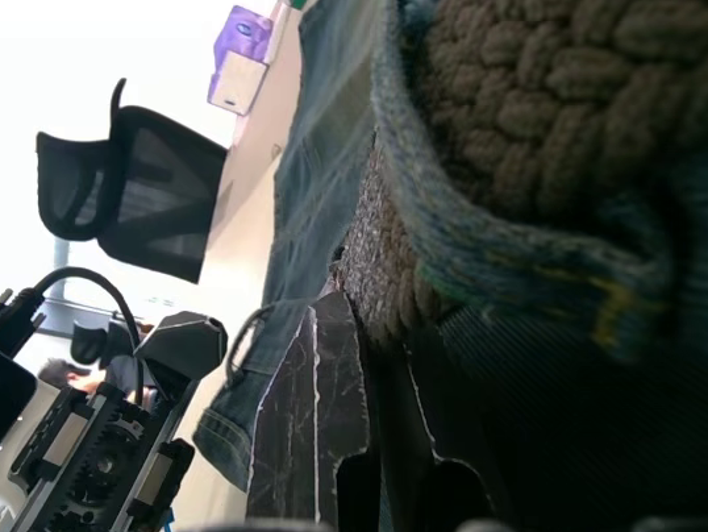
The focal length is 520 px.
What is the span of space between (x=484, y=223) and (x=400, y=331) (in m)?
0.02

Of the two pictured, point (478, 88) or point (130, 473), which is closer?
point (478, 88)

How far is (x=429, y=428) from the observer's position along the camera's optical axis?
0.203 ft

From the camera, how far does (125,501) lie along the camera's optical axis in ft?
0.63

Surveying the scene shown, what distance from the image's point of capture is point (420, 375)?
6.8 cm

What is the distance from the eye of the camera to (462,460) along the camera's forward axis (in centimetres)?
6.0

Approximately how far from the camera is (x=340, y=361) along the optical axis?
0.07 metres

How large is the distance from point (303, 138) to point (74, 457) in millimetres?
250

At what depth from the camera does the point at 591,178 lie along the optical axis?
0.05 m

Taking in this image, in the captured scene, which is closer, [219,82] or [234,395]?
[234,395]

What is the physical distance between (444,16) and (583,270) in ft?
0.12

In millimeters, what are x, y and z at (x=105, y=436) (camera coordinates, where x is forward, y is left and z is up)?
(199, 98, -67)

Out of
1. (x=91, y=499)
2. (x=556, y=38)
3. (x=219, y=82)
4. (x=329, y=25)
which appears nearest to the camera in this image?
(x=556, y=38)

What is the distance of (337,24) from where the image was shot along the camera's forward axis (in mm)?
380

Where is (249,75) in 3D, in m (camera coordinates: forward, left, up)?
(0.704, 0.146, 0.265)

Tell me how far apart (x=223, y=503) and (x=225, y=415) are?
6.7 centimetres

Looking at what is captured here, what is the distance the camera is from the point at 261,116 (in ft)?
2.15

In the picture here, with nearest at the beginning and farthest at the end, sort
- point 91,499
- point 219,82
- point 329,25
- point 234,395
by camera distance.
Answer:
point 91,499, point 234,395, point 329,25, point 219,82

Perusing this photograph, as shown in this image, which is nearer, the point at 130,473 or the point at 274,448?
the point at 274,448

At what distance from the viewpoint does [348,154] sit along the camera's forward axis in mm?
276

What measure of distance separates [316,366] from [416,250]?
2.1 cm

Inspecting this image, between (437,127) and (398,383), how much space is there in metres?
0.03

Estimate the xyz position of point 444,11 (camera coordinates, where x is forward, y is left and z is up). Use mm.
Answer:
(63, -11, 32)
